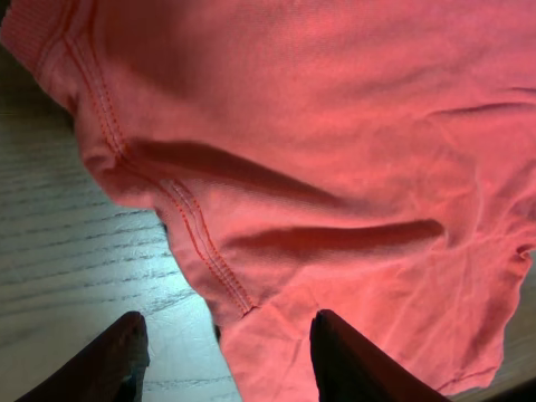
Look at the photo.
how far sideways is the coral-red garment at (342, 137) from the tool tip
Right: 0.055 meters.

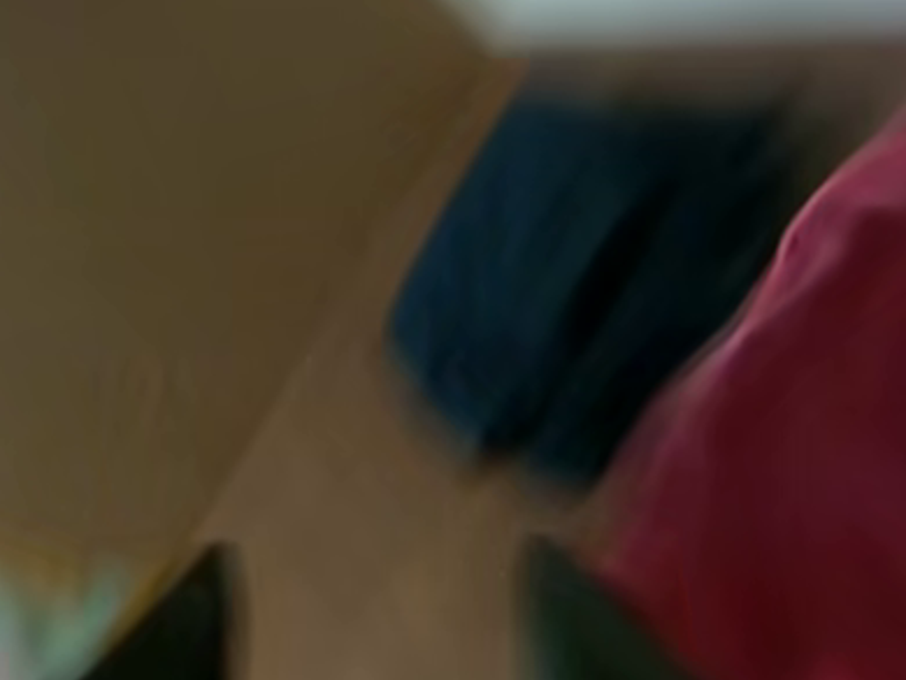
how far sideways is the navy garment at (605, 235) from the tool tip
Right: 0.129 meters.

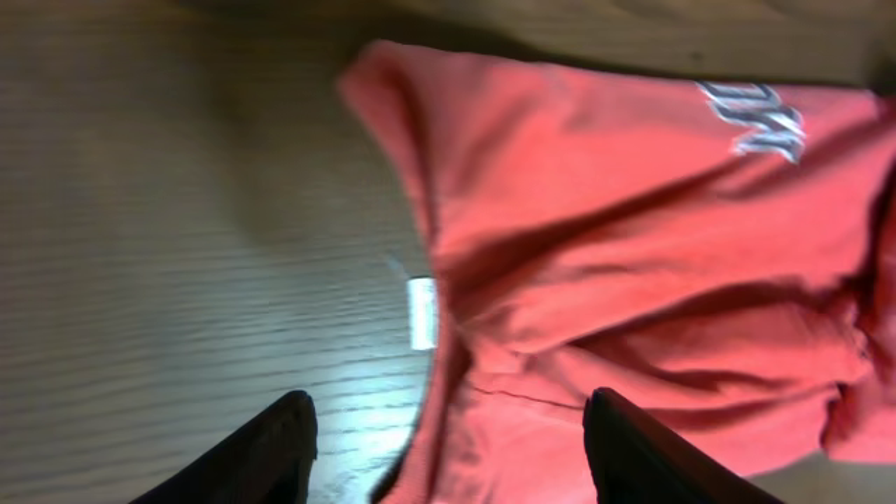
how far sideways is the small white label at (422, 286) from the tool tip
Left: 0.012 meters.

